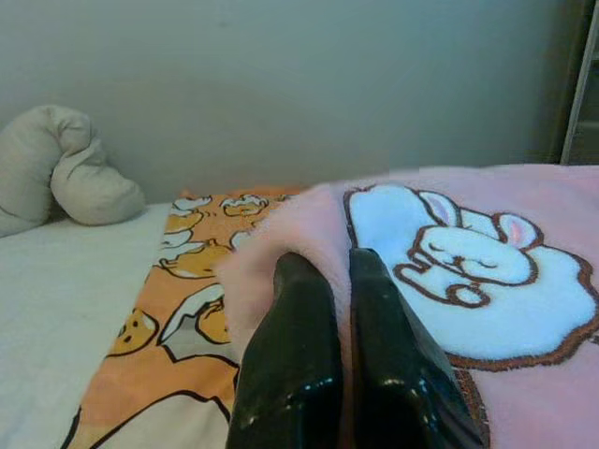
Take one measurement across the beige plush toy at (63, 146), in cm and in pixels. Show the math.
Actual size: about 27.4 cm
Endpoints: (58, 107), (72, 217)
Apparent size = sqrt((72 - 58)^2 + (217 - 107)^2) = 111 px
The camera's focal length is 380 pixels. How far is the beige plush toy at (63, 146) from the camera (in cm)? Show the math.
Depth = focal length * actual size / apparent size = 380 * 27.4 / 111 = 93.8 cm
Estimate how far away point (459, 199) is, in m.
0.16
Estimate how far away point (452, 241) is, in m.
0.13
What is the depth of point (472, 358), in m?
0.09
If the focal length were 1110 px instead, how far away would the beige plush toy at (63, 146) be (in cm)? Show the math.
Depth = focal length * actual size / apparent size = 1110 * 27.4 / 111 = 274.0 cm
